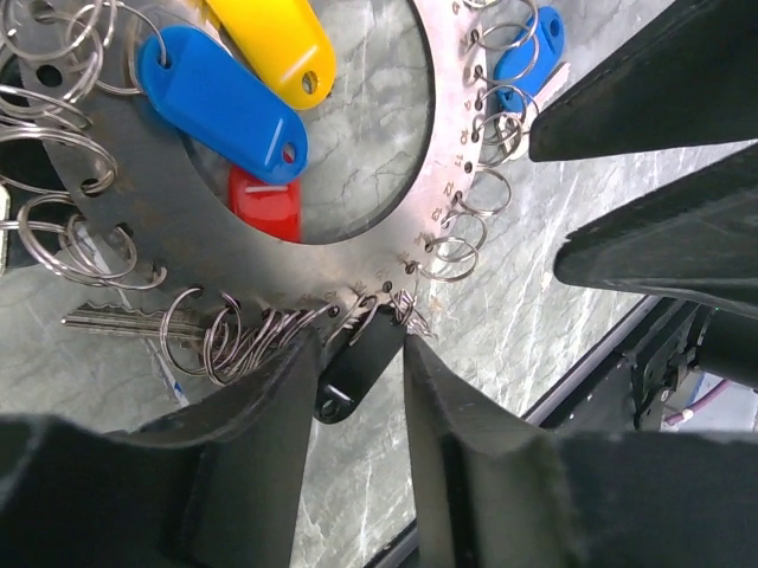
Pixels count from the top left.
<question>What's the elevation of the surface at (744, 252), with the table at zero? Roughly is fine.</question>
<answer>10 cm.</answer>
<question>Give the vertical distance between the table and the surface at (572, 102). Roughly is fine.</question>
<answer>5 cm.</answer>
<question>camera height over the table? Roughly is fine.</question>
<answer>13 cm.</answer>
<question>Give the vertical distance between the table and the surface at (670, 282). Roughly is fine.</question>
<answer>9 cm.</answer>
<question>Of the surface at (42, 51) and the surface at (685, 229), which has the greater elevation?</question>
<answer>The surface at (685, 229).</answer>
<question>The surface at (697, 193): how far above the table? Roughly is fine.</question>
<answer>9 cm.</answer>
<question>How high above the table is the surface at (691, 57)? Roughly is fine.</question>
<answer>8 cm.</answer>
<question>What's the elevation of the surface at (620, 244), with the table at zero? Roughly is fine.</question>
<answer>8 cm.</answer>
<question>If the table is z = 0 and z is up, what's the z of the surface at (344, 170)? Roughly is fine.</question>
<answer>0 cm.</answer>
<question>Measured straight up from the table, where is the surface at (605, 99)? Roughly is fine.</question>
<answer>6 cm.</answer>
